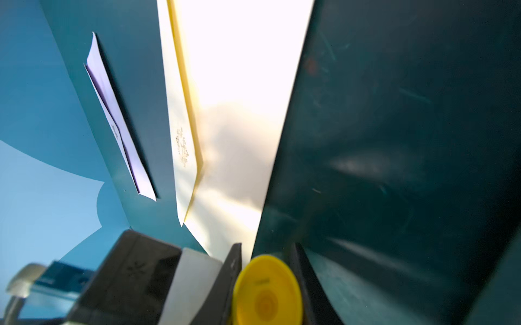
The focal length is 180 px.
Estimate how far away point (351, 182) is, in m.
0.074
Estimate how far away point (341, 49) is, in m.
0.063
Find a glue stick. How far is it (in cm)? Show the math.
Pixel: (266, 293)
Opposite edges: (234, 289), (300, 289)
Size in pixels = 300 − 234 = 66 px
True size ≈ 2.5 cm
Depth = focal length × true size / size in pixels = 180 × 2.5 / 66 = 6.8 cm
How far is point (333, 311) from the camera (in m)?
0.062
